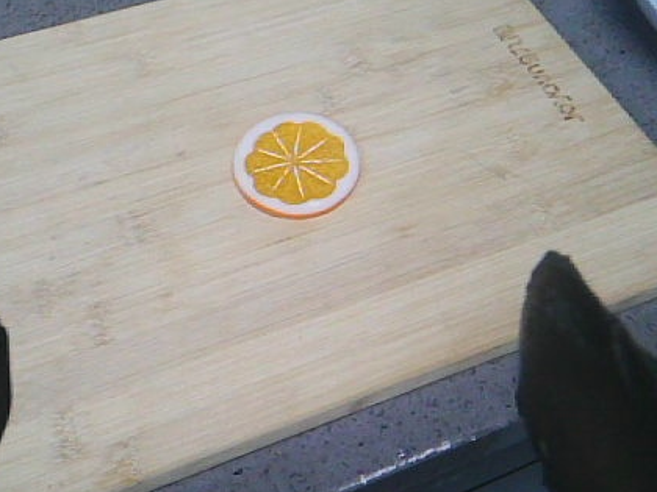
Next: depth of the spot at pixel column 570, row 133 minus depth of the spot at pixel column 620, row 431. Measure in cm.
About 28 cm
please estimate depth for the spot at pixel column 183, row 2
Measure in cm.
About 40 cm
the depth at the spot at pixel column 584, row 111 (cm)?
About 37 cm
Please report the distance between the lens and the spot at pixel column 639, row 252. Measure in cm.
About 33 cm
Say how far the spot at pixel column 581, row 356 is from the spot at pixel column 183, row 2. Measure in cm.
About 36 cm
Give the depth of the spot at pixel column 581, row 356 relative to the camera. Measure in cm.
About 9 cm
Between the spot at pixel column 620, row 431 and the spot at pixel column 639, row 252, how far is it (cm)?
About 26 cm
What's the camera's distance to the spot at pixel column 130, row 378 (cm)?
About 29 cm
